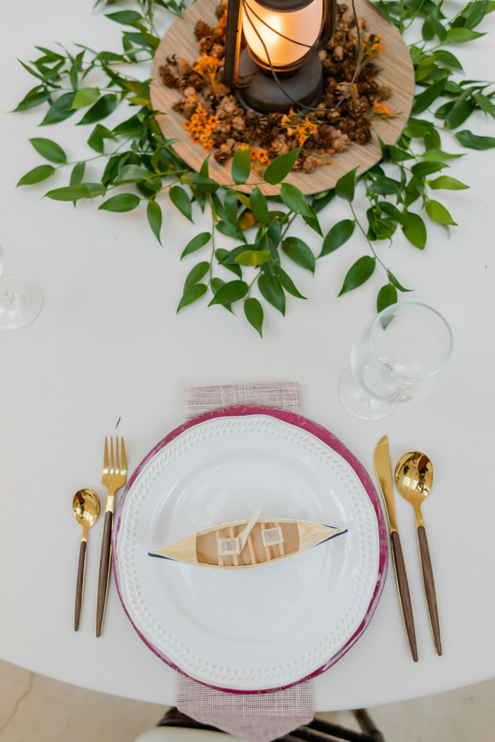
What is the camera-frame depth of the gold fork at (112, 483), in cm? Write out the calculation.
Edge pixels: (110, 437), (102, 629)
Actual size across the line of sight ≈ 23.3 cm
Apparent size = sqrt((110 - 102)^2 + (629 - 437)^2) = 192 px
Focal length ≈ 450 px
Distance = focal length * actual size / apparent size = 450 * 23.3 / 192 = 54.6 cm
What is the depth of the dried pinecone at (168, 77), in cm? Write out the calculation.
Edge pixels: (161, 65), (174, 88)
Actual size across the line of sight ≈ 3.7 cm
Apparent size = sqrt((174 - 161)^2 + (88 - 65)^2) = 26 px
Distance = focal length * actual size / apparent size = 450 * 3.7 / 26 = 64.0 cm
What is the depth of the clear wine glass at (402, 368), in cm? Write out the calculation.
Edge pixels: (429, 306), (360, 417)
Actual size across the line of sight ≈ 15.7 cm
Apparent size = sqrt((429 - 360)^2 + (417 - 306)^2) = 131 px
Distance = focal length * actual size / apparent size = 450 * 15.7 / 131 = 53.9 cm
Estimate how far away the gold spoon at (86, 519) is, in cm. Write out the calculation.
Edge pixels: (77, 491), (77, 629)
Actual size across the line of sight ≈ 17.2 cm
Apparent size = 629 - 491 = 138 px
Distance = focal length * actual size / apparent size = 450 * 17.2 / 138 = 56.1 cm
